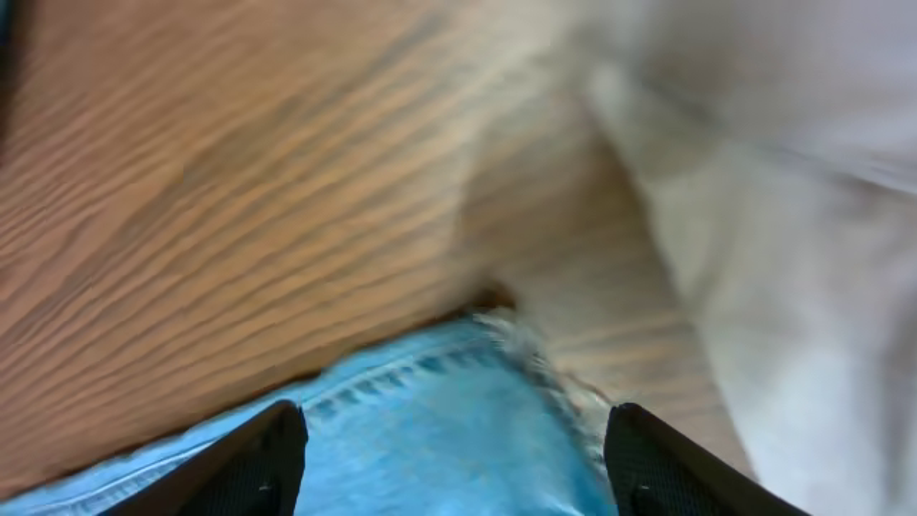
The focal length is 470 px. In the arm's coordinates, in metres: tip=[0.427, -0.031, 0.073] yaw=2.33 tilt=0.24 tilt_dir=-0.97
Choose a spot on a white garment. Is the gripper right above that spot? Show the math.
White garment: pixel (755, 92)
Spot straight below the gripper: (506, 273)
Offset right in the picture ≈ 0.066 m
Offset up in the picture ≈ 0.063 m
Picture right, in the arm's axes = (cos(yaw), sin(yaw)) = (cos(2.33), sin(2.33)) = (-0.688, 0.725)
Picture up, in the arm's axes = (-sin(yaw), cos(yaw)) = (-0.725, -0.688)
Move = offset right × picture right + offset up × picture up = 0.066 × (-0.688, 0.725) + 0.063 × (-0.725, -0.688) = (-0.091, 0.005) m
Goal = tip + move = (0.427, -0.031) + (-0.091, 0.005) = (0.336, -0.026) m
Length of the move = √((-0.091)² + 0.005²) = 0.091 m
Lined up (within 0.02 m)? 0.091 ≥ 0.02, so no
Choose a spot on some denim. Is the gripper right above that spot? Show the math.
Denim: pixel (440, 437)
Spot straight below the gripper: (506, 273)
Offset right in the picture ≈ -0.025 m
Offset up in the picture ≈ -0.081 m
Picture right, in the arm's axes = (cos(yaw), sin(yaw)) = (cos(2.33), sin(2.33)) = (-0.688, 0.725)
Picture up, in the arm's axes = (-sin(yaw), cos(yaw)) = (-0.725, -0.688)
Move = offset right × picture right + offset up × picture up = -0.025 × (-0.688, 0.725) + (-0.081) × (-0.725, -0.688) = (0.076, 0.038) m
Goal = tip + move = (0.427, -0.031) + (0.076, 0.038) = (0.503, 0.007) m
Length of the move = √(0.076² + 0.038²) = 0.085 m
Lined up (within 0.02 m)? 0.085 ≥ 0.02, so no
